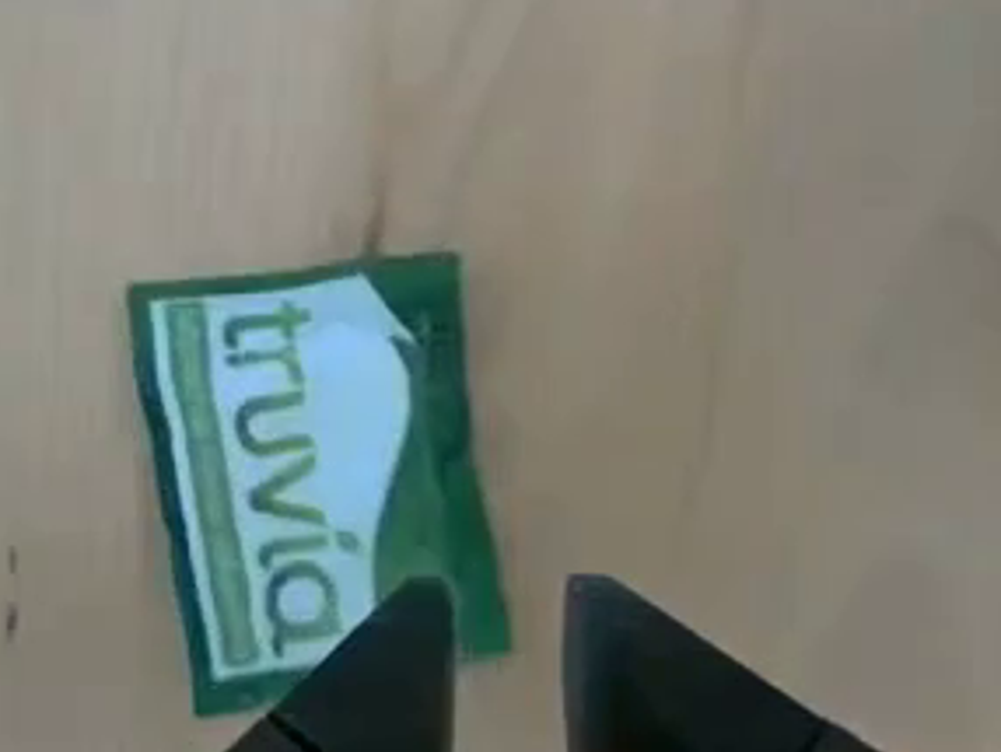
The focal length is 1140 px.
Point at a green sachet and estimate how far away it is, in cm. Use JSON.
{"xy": [299, 365], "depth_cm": 13.5}
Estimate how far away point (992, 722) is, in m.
0.14
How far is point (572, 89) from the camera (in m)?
0.14
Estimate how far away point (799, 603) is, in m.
0.14
